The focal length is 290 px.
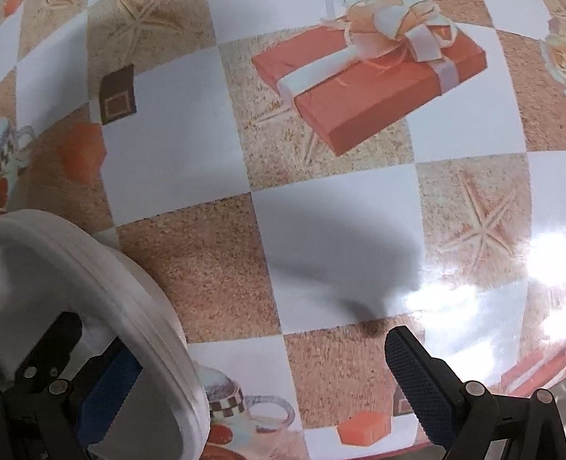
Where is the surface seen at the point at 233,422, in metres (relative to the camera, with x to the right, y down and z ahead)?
(-0.027, 0.112, 0.138)

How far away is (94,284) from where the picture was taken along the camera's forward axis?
6.6cm

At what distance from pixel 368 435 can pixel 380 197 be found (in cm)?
13.6

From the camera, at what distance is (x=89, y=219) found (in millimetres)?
121

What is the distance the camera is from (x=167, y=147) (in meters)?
0.109

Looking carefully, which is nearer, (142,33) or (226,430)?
(142,33)

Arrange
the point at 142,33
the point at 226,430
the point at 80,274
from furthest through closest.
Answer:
the point at 226,430
the point at 142,33
the point at 80,274

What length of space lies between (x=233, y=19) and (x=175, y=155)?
0.065 metres

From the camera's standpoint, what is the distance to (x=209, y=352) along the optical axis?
13.0 cm

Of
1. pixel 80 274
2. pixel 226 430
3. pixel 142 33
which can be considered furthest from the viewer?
pixel 226 430

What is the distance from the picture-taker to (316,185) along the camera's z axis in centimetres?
10.8

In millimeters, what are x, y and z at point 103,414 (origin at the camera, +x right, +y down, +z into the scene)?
(-53, 55, 60)

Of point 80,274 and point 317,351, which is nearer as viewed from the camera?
point 80,274

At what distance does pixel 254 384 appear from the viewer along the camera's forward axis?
0.130 meters

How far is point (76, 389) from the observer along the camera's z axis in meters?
0.056

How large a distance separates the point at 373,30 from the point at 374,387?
0.165m

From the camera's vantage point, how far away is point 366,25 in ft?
0.303

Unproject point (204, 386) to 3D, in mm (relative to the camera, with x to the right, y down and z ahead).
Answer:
(-42, 85, 136)

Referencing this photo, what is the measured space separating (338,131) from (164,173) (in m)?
0.072

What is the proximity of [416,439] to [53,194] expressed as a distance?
0.863ft

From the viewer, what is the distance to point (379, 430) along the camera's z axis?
130 millimetres

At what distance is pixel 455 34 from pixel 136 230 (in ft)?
0.566
